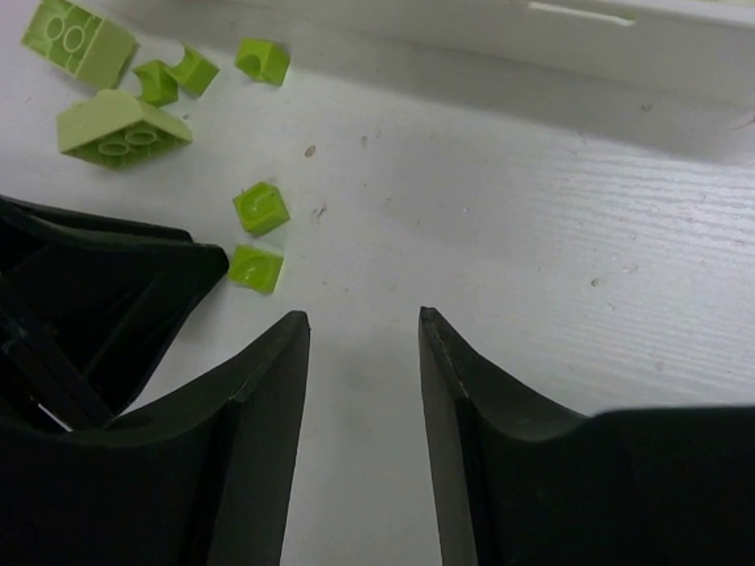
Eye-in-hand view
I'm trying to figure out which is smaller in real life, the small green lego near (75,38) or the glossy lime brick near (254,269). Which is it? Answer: The glossy lime brick.
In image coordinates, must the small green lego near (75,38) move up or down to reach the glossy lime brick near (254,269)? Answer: Down.
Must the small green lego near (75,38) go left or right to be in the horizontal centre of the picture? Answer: Right.
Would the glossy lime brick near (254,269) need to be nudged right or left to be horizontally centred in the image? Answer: Right.
